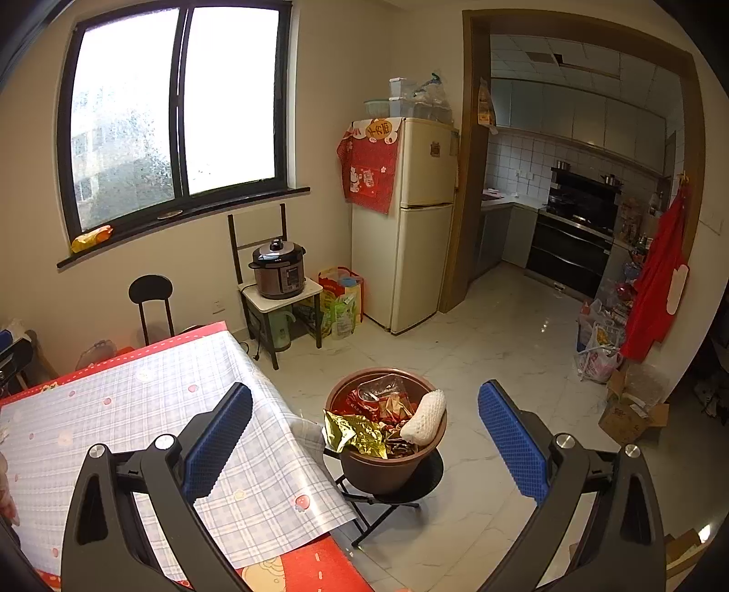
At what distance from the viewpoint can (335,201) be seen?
1.85 metres

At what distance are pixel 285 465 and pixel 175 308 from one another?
1413 millimetres

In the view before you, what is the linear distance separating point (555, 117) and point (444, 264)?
2.37 metres

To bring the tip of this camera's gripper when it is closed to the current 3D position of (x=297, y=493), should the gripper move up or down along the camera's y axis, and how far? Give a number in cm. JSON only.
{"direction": "down", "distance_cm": 25.1}

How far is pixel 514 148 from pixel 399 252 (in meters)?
2.67

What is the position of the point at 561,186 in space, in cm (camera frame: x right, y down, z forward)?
(230.5, -134.6, 244.0)

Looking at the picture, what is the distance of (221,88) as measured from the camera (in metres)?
1.11

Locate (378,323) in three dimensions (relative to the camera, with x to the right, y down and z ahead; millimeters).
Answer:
(114, 142, 1976)

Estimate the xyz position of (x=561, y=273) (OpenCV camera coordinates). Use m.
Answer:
(2.162, -0.327, 2.490)

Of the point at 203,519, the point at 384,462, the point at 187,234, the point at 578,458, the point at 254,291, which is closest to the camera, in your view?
the point at 578,458

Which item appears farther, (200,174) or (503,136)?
(503,136)

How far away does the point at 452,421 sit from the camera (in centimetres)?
129.7

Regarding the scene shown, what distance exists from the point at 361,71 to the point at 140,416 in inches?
85.85

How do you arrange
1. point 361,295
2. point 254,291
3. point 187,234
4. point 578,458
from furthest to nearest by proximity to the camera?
point 361,295, point 254,291, point 187,234, point 578,458

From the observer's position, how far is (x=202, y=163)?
1.27 metres

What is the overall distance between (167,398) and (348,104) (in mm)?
1909

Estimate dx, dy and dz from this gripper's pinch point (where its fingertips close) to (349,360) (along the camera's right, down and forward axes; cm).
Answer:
(-8.3, 31.6, 156.8)

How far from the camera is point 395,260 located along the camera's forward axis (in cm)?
163.9

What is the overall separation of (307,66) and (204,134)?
2.455ft

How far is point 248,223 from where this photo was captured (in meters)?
1.50

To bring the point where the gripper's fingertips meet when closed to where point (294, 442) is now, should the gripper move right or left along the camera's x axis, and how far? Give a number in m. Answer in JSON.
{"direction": "left", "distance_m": 0.115}

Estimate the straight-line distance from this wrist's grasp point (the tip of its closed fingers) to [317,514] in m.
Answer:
0.33

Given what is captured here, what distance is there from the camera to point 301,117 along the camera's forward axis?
140.8 cm

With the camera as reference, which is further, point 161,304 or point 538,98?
point 538,98

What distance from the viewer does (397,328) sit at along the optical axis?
6.131ft

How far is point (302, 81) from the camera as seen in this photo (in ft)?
4.20

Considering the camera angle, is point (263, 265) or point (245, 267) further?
point (245, 267)
